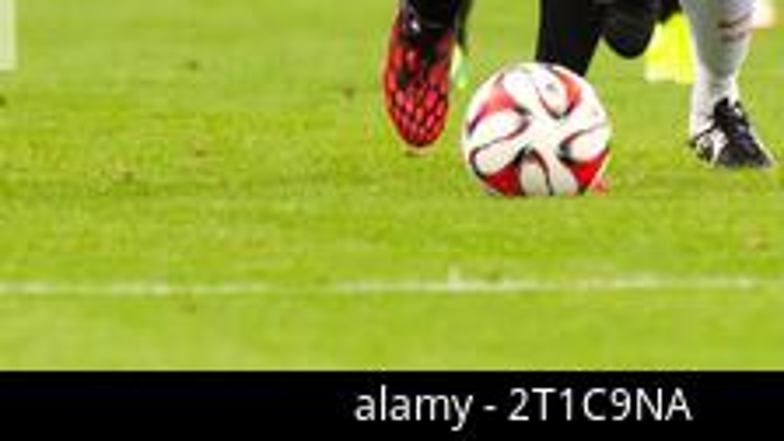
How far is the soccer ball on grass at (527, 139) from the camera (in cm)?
1463.3
